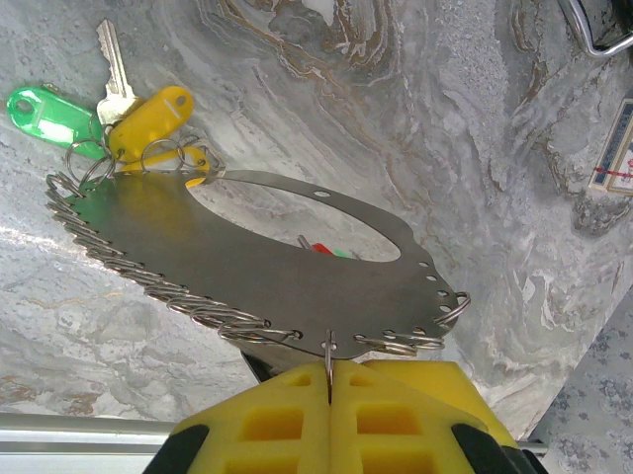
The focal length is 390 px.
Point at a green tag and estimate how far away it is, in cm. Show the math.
Pixel: (45, 114)
Endpoints: (44, 139), (64, 97)
Apparent span = sqrt((64 - 44)^2 + (139 - 97)^2) = 47 px
Physical span ≈ 2.2 cm
Distance = focal length * physical span / apparent span = 390 * 2.2 / 47 = 18.3 cm
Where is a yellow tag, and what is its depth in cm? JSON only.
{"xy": [147, 114], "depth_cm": 19.1}
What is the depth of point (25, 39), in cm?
16.7
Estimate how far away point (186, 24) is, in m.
0.191
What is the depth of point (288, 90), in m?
0.226
